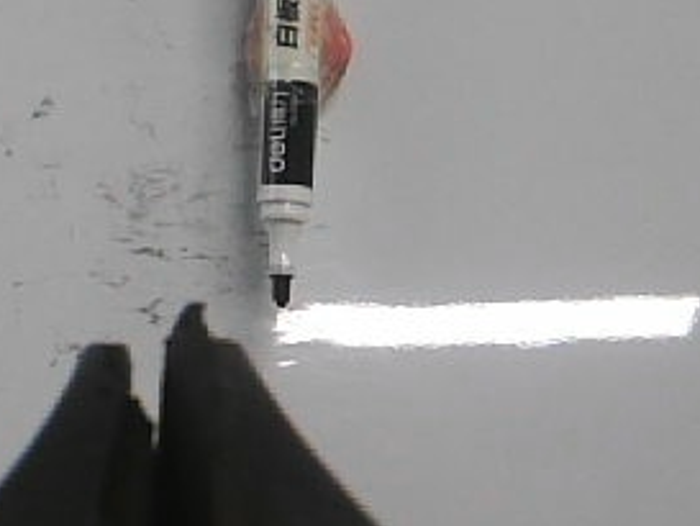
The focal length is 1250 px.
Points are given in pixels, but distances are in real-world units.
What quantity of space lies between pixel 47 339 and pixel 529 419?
130 mm

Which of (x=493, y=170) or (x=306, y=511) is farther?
(x=493, y=170)

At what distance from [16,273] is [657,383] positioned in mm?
174

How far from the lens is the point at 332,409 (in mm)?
344

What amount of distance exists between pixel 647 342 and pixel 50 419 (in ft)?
0.884

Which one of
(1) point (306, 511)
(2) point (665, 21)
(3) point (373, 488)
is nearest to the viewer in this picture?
(1) point (306, 511)

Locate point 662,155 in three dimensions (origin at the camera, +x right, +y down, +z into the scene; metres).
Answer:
(0.085, -0.030, 0.363)

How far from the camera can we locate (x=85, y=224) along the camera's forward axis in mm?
341

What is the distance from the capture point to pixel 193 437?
0.107 m

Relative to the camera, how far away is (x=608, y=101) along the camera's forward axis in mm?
363

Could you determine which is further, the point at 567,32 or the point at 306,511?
the point at 567,32

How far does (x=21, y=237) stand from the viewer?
338 millimetres

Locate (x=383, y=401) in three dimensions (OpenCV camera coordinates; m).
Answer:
(0.008, 0.037, 0.346)

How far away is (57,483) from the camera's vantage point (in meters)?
0.094

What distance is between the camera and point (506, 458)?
0.348m

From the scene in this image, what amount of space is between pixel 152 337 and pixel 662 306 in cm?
13.8

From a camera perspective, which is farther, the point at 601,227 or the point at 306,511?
the point at 601,227

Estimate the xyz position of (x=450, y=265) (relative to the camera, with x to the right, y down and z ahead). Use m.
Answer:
(0.027, 0.000, 0.352)

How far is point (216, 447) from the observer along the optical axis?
0.330 feet

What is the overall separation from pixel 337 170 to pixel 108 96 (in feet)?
0.221

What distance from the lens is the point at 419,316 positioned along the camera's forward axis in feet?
1.147

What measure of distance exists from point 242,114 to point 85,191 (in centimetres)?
4.9

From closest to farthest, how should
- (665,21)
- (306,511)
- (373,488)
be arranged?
(306,511)
(373,488)
(665,21)
